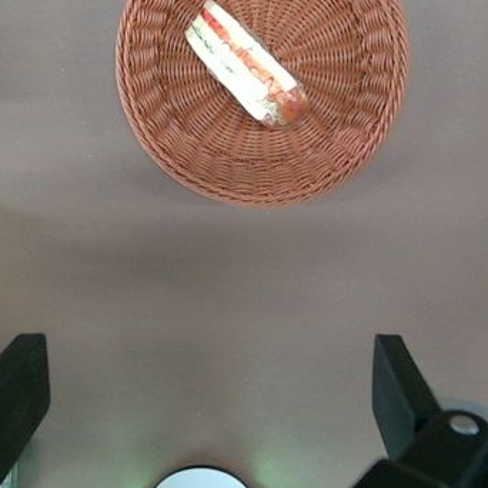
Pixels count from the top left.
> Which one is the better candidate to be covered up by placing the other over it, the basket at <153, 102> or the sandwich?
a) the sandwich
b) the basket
a) the sandwich
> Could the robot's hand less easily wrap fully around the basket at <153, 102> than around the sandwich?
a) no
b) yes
b) yes
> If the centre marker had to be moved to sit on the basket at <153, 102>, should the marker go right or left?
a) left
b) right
a) left
